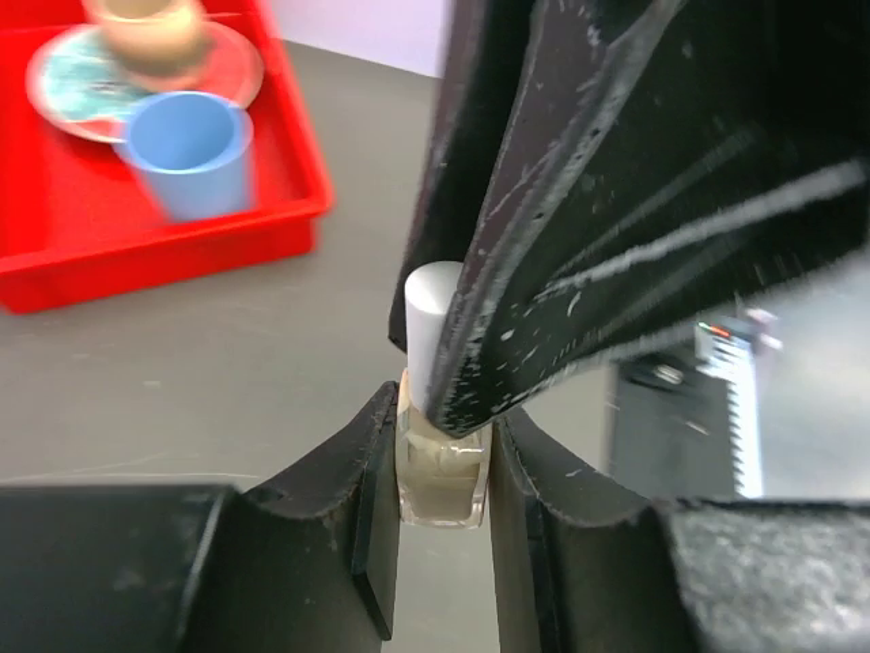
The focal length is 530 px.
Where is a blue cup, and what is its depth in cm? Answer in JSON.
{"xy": [185, 143], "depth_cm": 43.2}
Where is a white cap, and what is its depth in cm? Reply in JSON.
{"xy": [430, 286], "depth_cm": 9.4}
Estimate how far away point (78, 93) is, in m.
0.556
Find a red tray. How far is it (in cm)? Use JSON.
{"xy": [71, 264], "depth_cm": 39.4}
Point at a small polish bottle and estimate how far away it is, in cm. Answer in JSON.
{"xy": [442, 470], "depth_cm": 10.8}
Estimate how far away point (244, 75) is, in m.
0.591
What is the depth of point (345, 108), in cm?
62.2
